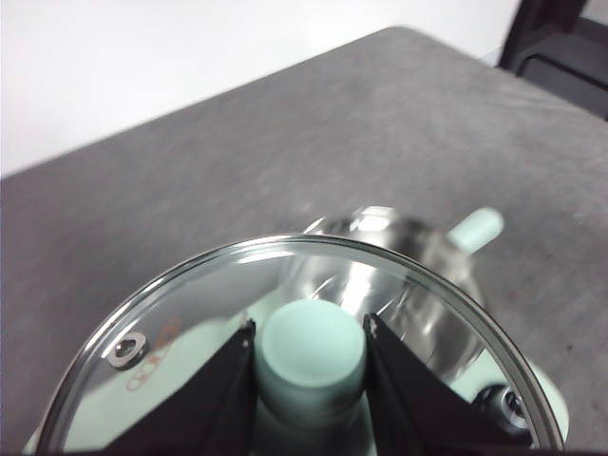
<question>Camera distance of the surface at <497, 53>? Report lengths in inches.</question>
<answer>51.0 inches.</answer>
<question>Camera distance of the surface at <243, 123>? Report lengths in inches.</question>
<answer>25.8 inches.</answer>
<question>Camera distance of the surface at <425, 391>? Report lengths in inches.</question>
<answer>3.6 inches.</answer>
<question>Camera distance of the surface at <317, 346>? Report lengths in inches.</question>
<answer>4.1 inches.</answer>
<question>Camera distance of the surface at <539, 249>? Report lengths in inches.</question>
<answer>21.5 inches.</answer>
<question>Camera distance of the surface at <249, 160>? Report lengths in inches.</question>
<answer>23.7 inches.</answer>
